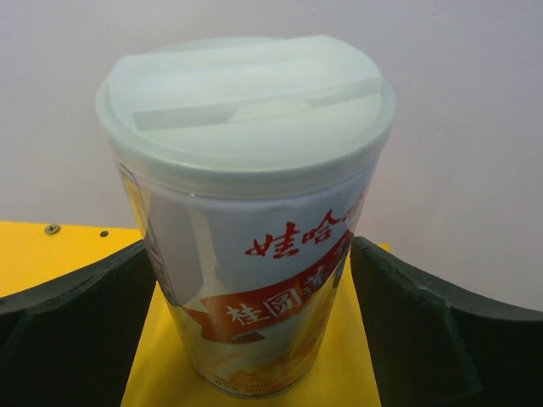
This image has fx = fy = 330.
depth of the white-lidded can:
59 millimetres
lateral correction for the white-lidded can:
9 millimetres right
